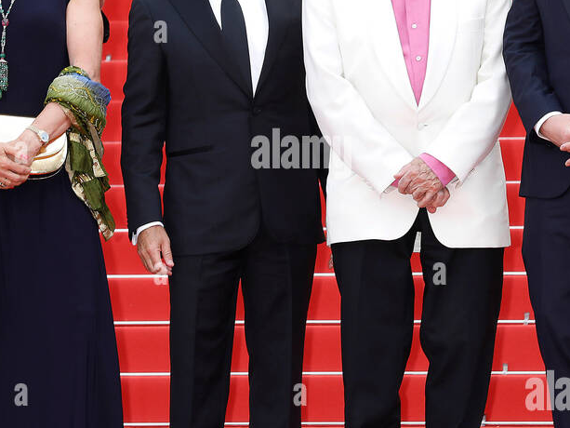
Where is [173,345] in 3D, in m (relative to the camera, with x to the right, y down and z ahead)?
(-0.31, 0.36, 4.27)

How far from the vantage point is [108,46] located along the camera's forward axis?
787cm

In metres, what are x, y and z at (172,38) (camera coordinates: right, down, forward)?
(-0.31, -0.49, 4.32)

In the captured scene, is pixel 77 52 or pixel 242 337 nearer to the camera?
pixel 77 52

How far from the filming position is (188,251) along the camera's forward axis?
4.24m

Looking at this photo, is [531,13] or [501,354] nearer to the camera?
[531,13]

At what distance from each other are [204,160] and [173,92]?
0.21 metres

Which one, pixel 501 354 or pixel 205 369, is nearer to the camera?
pixel 205 369

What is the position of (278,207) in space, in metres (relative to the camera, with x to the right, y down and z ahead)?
(-0.02, -0.02, 4.24)

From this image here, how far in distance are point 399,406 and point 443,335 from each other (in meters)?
0.23

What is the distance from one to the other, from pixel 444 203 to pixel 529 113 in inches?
12.8

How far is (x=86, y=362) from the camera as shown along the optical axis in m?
4.19

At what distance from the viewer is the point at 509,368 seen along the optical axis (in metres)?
5.44

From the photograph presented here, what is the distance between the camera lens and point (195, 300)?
13.8 ft

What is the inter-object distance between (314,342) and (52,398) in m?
1.61

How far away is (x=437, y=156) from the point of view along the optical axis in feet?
13.3

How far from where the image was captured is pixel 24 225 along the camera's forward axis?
422 centimetres

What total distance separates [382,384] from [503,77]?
2.96 ft

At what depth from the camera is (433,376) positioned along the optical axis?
13.5ft

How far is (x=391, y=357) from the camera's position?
13.7 feet

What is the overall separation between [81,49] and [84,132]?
0.80 ft
